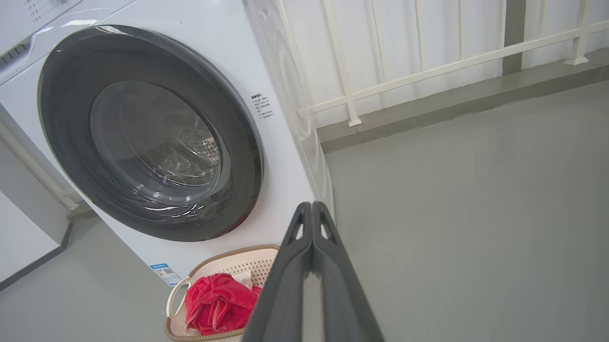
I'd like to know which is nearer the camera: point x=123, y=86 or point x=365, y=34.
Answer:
point x=123, y=86
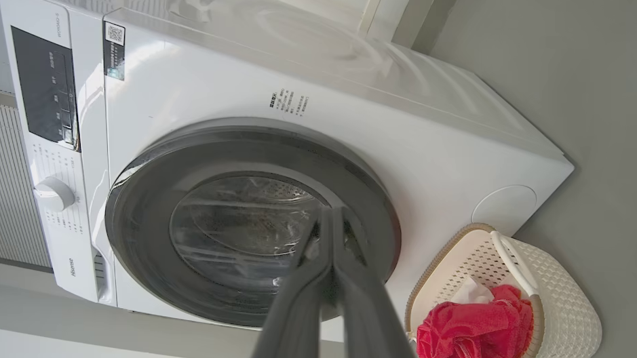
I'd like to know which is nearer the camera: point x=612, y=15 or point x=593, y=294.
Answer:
point x=593, y=294
